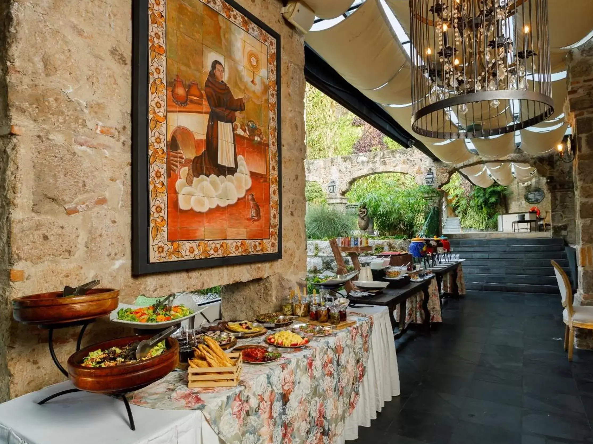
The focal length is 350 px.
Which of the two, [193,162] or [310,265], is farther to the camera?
[310,265]

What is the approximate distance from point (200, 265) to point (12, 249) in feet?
2.71

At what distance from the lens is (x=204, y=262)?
6.62 feet

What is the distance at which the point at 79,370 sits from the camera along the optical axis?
3.43 ft

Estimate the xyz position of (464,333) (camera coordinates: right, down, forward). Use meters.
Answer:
(2.17, 1.44, 4.35)

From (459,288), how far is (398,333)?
322cm

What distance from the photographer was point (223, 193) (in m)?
2.13

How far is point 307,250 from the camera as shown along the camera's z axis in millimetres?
8940

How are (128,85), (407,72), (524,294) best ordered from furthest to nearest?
(524,294) > (407,72) > (128,85)

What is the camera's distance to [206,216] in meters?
2.03

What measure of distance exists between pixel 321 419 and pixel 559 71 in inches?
209

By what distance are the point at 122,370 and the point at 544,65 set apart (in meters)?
2.74

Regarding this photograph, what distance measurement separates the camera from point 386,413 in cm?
250

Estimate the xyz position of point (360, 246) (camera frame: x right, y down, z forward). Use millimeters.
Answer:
(1324, 496, 7072)

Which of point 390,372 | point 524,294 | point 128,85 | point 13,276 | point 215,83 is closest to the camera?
point 13,276

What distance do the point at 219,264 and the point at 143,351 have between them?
965 mm

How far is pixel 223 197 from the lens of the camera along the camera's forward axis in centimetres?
214

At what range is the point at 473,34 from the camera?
6.03 ft

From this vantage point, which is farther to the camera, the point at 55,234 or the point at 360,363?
the point at 360,363

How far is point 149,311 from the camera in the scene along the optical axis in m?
1.51

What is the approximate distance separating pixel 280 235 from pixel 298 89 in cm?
127

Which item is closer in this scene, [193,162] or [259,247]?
[193,162]

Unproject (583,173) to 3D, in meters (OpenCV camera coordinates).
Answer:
(3.28, -0.55, 3.81)
